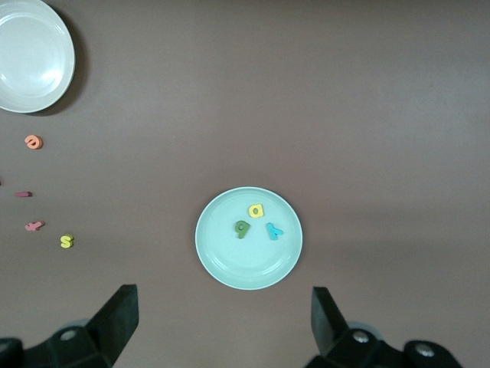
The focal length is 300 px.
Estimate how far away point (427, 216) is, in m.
0.555
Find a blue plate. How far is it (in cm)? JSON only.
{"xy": [249, 235], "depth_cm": 56.9}
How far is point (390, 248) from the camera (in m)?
0.566
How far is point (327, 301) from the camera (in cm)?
13.0
